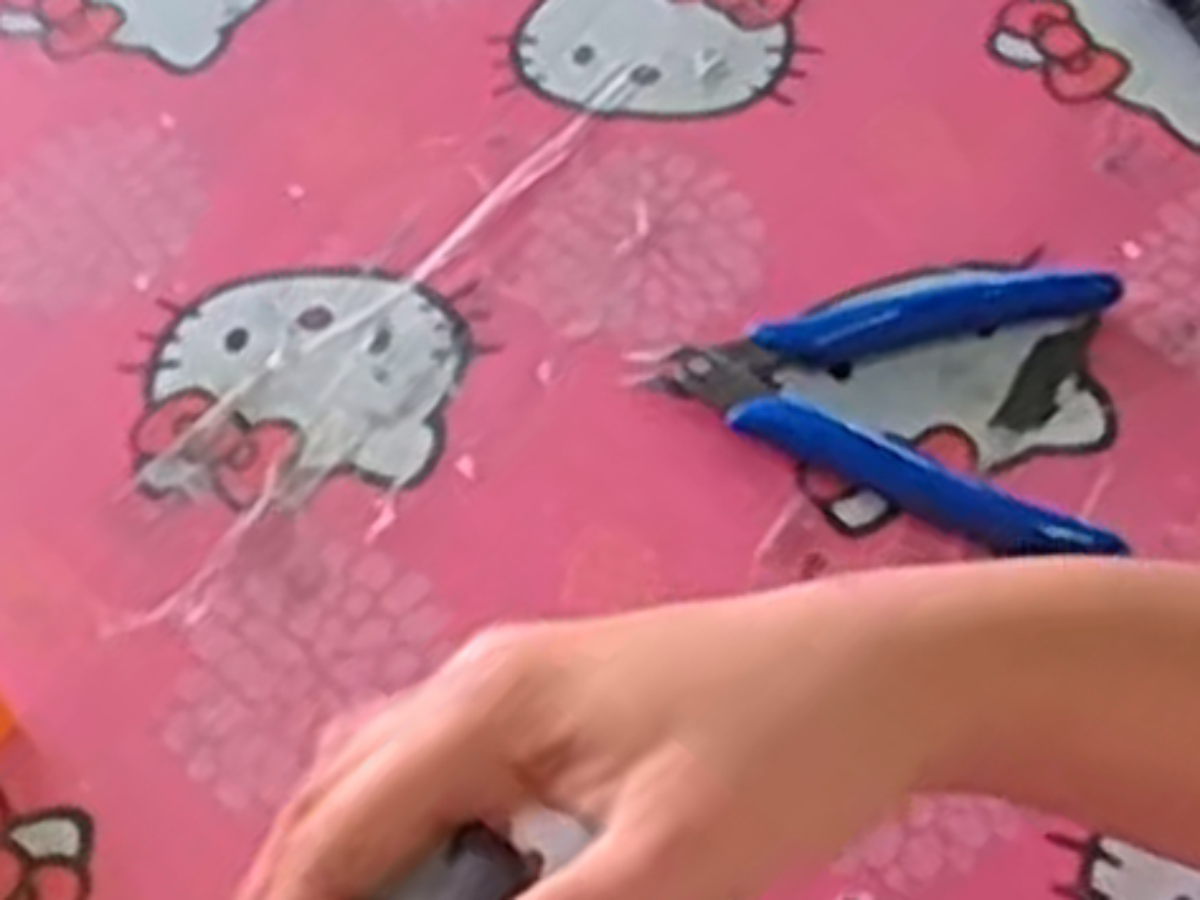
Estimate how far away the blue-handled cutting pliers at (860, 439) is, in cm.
49.4
